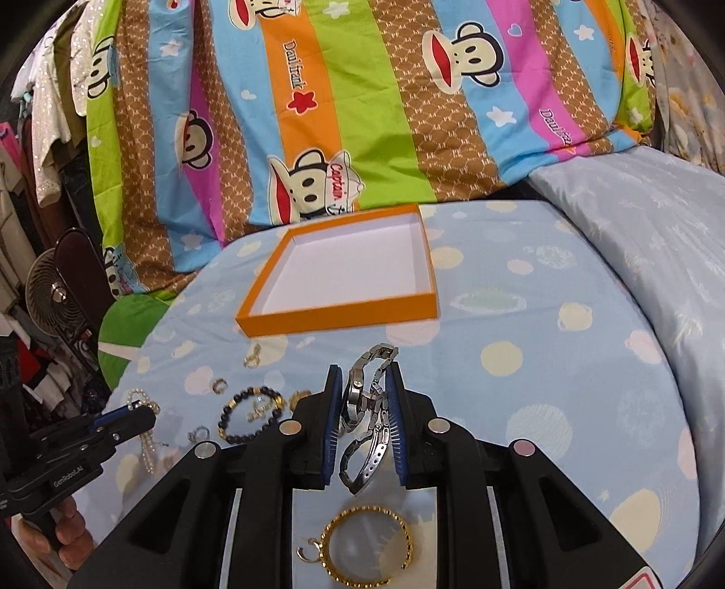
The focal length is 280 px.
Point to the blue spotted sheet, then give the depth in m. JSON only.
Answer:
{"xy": [521, 317], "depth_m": 0.224}

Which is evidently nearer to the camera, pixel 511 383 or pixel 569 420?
pixel 569 420

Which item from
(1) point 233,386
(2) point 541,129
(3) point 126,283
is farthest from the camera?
(3) point 126,283

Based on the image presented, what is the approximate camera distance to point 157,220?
21.30 inches

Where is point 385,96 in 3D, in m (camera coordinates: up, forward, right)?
(0.446, 0.478, 0.045)

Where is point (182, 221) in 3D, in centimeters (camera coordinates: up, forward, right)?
(21.5, 59.3, -46.9)

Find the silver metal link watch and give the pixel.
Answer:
(367, 422)

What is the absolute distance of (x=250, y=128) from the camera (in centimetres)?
51.1

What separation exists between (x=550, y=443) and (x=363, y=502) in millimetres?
129

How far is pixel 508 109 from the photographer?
0.438m

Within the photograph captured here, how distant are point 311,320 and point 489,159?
41.9cm

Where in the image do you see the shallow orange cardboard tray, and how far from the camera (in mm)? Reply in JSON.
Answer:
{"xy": [340, 313], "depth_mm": 260}

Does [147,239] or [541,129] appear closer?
[541,129]

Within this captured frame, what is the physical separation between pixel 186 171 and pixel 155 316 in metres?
0.395

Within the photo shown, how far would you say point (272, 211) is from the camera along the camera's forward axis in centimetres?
58.8

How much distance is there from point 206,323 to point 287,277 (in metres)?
0.133

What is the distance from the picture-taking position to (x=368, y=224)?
1.351 ft

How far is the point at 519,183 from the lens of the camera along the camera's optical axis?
16.76 inches

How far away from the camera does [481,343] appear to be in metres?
0.219

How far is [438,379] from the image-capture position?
206 millimetres
